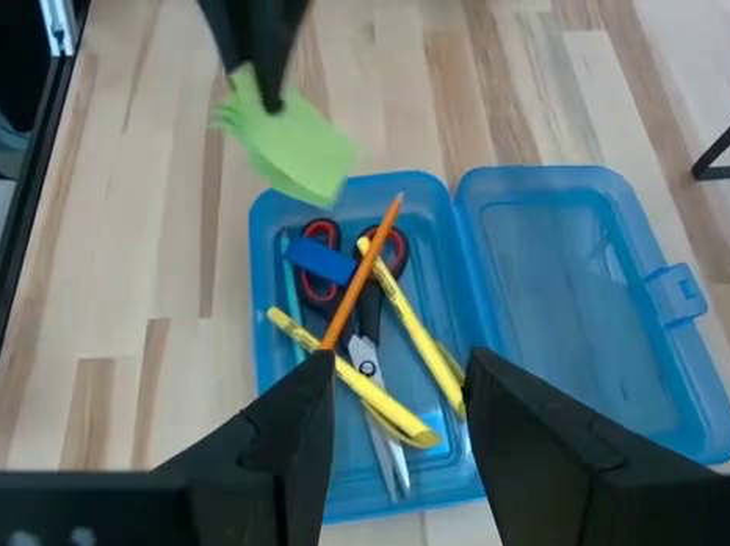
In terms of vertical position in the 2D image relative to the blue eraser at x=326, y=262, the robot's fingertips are further down.
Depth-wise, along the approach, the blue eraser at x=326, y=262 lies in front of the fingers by 23.7 cm.
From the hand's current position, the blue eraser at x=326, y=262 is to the left.
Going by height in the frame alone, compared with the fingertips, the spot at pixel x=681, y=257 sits higher.
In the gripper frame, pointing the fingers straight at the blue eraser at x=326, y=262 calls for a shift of 3.0 cm left and 5.3 cm down.
